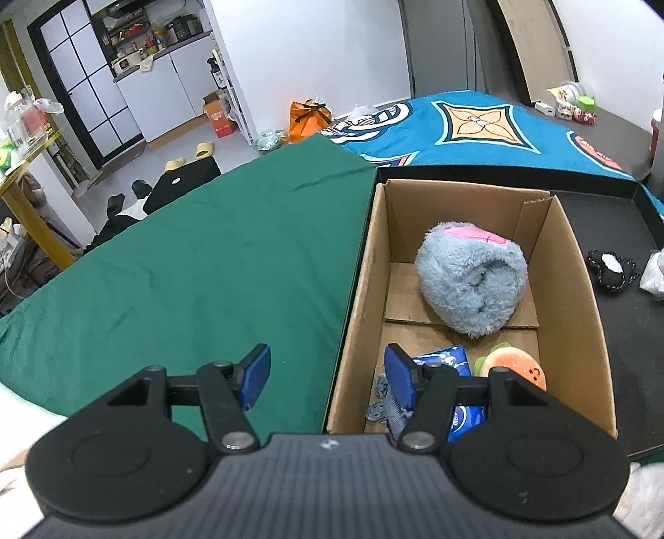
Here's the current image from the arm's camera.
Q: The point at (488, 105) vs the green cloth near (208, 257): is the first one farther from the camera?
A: Yes
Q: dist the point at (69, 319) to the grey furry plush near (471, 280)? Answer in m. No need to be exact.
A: About 0.59 m, straight-line.
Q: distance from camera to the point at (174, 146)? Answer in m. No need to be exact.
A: Looks like 2.06 m.
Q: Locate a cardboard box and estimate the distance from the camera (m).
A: (568, 321), 0.17 m
